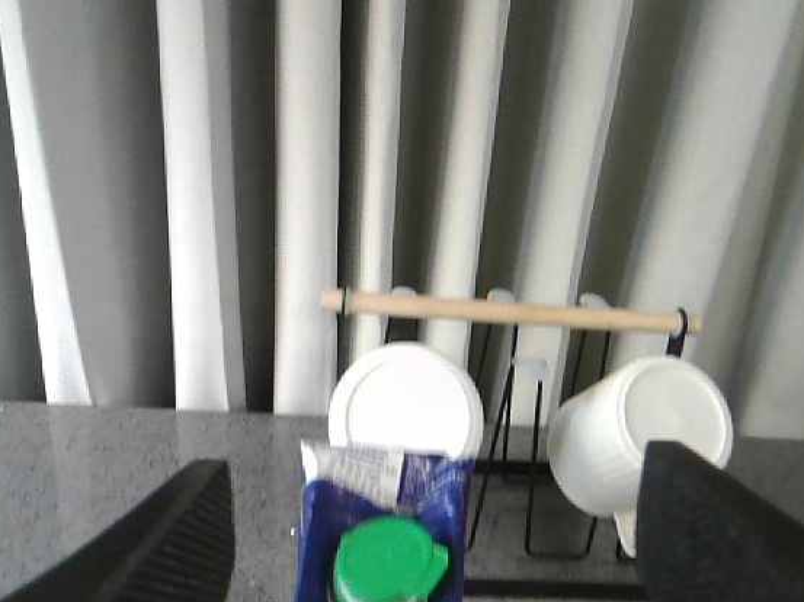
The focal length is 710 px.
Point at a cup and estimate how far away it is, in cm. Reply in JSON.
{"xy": [660, 399], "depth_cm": 40.5}
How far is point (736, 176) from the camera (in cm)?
56.4
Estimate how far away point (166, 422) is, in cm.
60.3
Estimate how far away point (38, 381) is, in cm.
63.8
